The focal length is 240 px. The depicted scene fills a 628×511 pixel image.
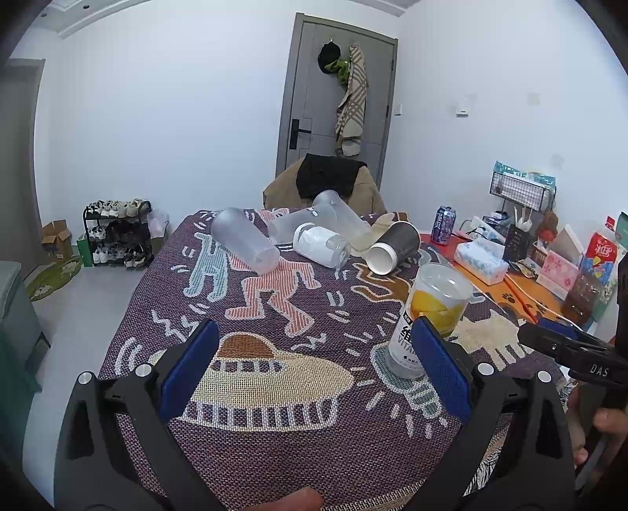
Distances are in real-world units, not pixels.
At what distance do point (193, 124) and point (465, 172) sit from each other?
1870 mm

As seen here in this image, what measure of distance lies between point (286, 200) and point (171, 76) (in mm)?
1453

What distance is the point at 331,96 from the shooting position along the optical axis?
161.2 cm

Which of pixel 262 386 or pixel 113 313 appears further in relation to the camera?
pixel 113 313

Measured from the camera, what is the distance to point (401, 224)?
1.747ft

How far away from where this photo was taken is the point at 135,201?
147.1cm

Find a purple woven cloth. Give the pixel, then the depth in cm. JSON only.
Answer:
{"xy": [274, 444], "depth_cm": 16.9}

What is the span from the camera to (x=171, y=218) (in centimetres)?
175.6

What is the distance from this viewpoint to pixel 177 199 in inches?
67.14

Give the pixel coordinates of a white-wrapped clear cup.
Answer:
[322, 244]

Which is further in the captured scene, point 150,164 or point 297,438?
point 150,164

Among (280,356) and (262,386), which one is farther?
(280,356)

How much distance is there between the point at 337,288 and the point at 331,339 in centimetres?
12.5

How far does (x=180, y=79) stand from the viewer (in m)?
1.275

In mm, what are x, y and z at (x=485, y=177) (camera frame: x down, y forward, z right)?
(-376, 957, 869)

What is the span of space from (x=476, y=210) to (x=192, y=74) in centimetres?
211.7

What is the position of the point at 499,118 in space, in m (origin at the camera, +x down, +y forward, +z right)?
(-0.658, 0.782, 0.912)

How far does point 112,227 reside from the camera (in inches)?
57.23

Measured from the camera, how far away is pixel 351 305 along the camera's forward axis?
0.377m

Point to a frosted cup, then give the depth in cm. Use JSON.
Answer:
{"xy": [245, 245], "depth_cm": 42.8}
